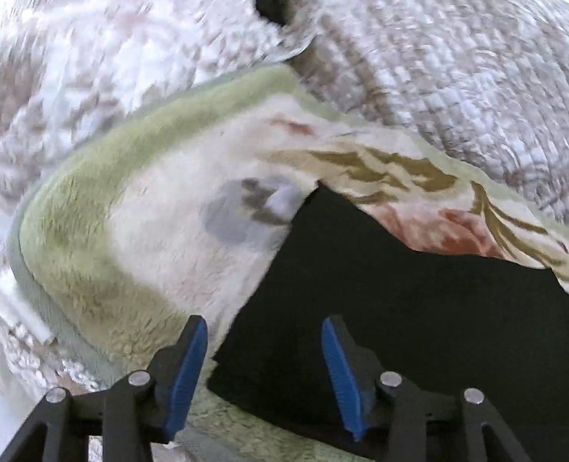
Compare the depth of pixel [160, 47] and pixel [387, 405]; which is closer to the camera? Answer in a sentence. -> It's pixel [387, 405].
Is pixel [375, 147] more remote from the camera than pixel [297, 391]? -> yes
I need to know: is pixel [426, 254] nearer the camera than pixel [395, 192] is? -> yes
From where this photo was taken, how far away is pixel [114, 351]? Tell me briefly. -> 114 mm or so.
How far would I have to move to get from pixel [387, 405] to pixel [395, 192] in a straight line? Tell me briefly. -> Somewhere around 253 mm.
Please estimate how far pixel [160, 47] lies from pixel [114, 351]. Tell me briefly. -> Straight line: 247 mm.
